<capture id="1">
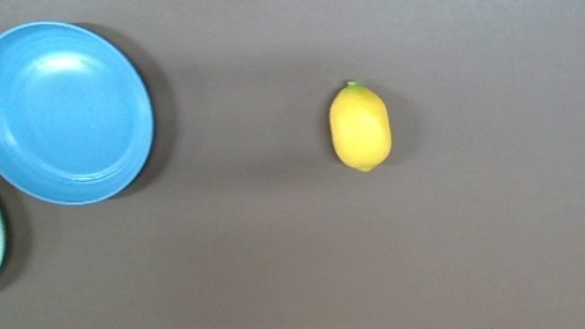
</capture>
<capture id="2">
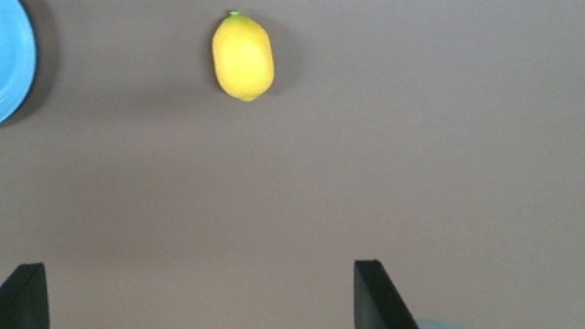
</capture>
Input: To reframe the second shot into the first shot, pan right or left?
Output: left
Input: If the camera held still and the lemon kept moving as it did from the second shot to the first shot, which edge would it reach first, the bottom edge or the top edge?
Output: the bottom edge
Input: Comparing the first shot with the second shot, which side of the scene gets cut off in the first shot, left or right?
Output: right
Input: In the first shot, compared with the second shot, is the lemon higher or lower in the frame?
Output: lower
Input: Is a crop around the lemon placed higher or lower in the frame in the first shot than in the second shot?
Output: lower
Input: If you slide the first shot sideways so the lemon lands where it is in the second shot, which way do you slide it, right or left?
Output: left
